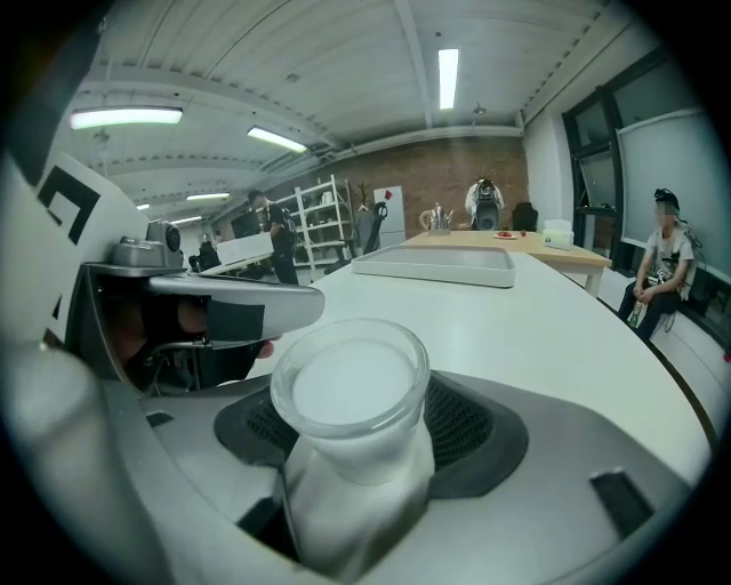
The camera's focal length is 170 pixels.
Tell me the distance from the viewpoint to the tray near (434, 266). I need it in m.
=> Its depth is about 0.333 m.
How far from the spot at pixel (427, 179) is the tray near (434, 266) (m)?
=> Roughly 3.657 m.
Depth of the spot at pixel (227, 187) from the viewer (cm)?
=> Roughly 390.9 cm from the viewpoint.
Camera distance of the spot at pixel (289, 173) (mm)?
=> Looks like 3804 mm.
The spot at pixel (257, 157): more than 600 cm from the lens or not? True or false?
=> False.
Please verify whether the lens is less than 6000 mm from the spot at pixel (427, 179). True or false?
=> True.
